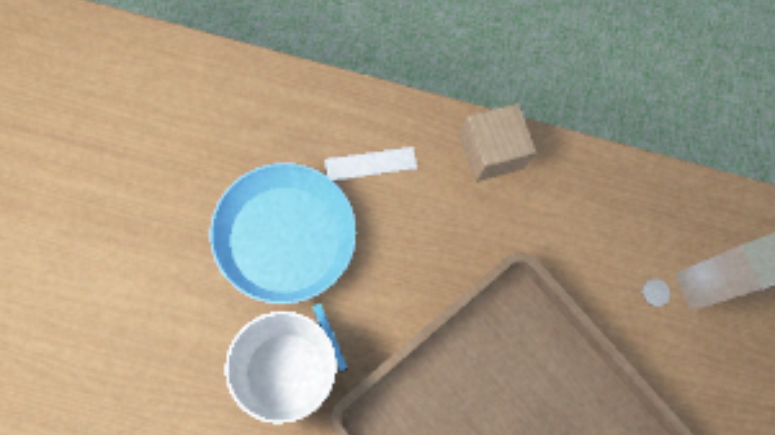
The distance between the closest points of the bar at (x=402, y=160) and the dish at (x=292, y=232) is 0.6 inches.
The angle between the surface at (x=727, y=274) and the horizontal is 90°.
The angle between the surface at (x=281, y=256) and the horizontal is 0°.
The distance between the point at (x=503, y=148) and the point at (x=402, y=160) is 3.8 inches.
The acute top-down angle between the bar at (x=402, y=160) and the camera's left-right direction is 10°.
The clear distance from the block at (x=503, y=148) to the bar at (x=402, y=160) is 1.8 inches.
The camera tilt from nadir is 16°.
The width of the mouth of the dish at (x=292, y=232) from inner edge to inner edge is 4.8 inches.
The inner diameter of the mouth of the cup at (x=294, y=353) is 3.1 inches.
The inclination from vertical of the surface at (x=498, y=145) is 89°.
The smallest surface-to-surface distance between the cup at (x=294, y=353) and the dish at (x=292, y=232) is 0.7 inches.
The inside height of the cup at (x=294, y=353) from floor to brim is 2.9 inches.
